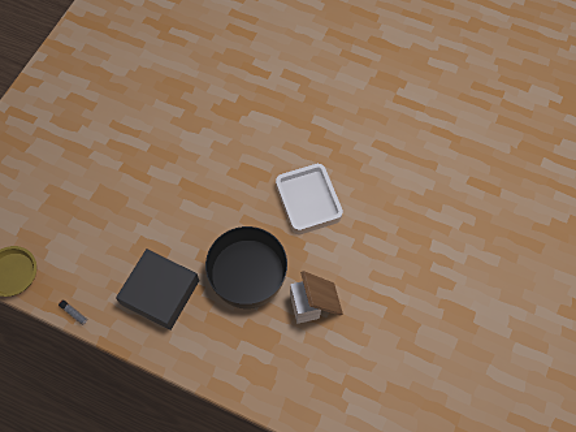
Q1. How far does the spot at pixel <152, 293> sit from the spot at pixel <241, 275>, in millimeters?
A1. 123 millimetres.

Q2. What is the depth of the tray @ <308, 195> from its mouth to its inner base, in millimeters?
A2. 13 millimetres.

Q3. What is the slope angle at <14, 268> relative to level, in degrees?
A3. 0 deg.

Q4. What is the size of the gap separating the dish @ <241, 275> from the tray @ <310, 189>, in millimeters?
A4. 36 millimetres.

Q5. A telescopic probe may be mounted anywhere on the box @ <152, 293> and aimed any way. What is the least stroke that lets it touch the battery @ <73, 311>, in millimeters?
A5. 46 millimetres.

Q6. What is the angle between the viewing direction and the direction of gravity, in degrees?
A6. 24 deg.

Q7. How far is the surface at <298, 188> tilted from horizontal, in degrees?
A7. 0 deg.

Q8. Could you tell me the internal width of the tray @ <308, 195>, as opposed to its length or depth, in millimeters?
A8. 63 millimetres.

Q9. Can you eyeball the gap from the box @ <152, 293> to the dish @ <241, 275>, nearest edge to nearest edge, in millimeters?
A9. 13 millimetres.

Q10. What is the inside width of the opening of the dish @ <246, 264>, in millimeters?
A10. 106 millimetres.

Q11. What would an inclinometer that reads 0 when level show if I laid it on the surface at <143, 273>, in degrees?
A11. 0 deg.

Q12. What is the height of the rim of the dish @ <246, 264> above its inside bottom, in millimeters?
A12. 37 millimetres.

